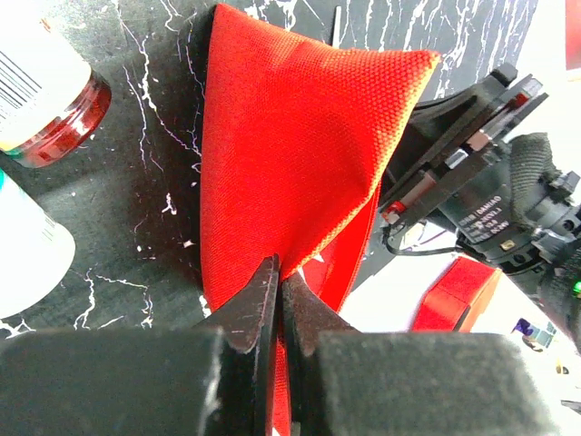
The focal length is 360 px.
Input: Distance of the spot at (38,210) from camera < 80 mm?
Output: no
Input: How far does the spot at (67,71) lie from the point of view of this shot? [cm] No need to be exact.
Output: Maybe 11 cm.
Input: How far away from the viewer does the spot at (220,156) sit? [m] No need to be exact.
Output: About 0.16 m from the camera.
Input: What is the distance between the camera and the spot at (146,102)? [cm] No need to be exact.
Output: Around 18 cm.
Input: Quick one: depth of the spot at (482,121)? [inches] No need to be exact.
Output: It's about 7 in away.
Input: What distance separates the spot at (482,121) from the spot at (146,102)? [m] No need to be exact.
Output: Just about 0.17 m.
